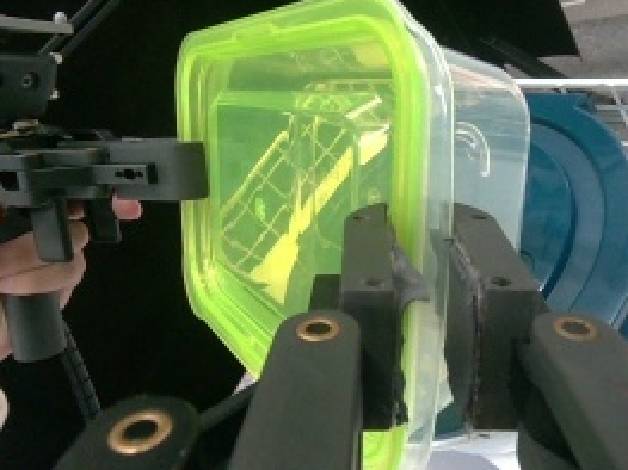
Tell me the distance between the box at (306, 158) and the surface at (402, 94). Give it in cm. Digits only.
10.0
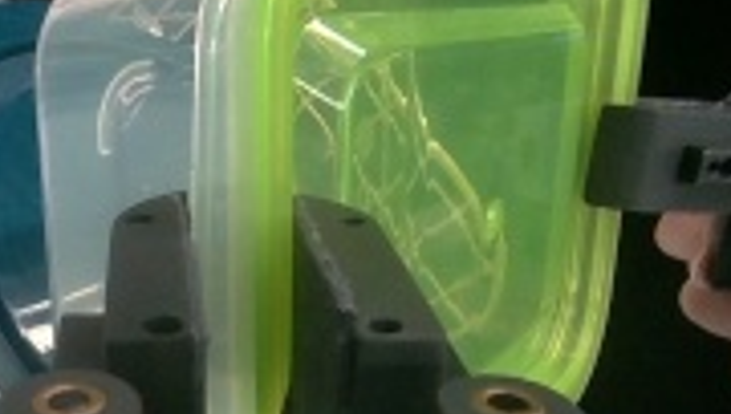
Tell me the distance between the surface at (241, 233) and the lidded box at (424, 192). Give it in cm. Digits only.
10.2
